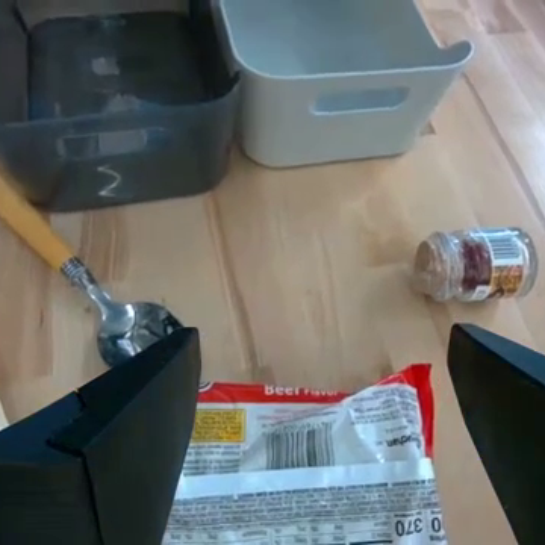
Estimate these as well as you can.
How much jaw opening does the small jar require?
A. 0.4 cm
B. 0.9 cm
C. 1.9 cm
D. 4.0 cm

D.

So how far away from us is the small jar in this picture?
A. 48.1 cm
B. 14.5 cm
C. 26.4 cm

C.

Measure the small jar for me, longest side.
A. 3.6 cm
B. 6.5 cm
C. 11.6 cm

B.

